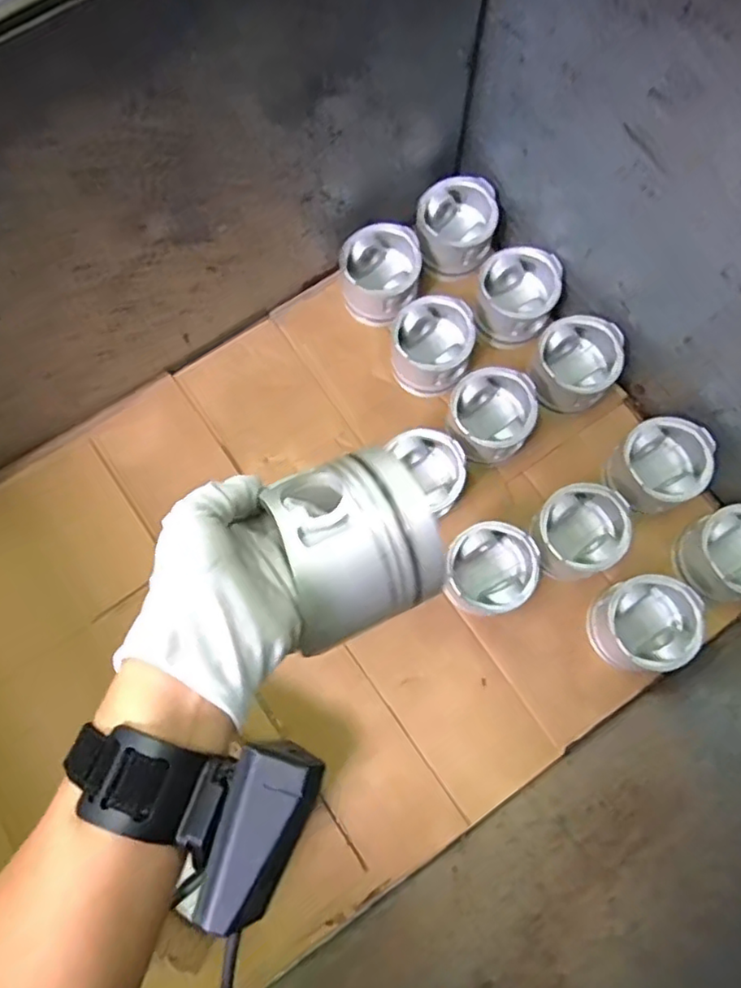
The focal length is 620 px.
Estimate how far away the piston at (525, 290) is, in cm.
81.7
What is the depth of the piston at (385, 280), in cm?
83.1
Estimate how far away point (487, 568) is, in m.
0.685
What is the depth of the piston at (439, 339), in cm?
81.0
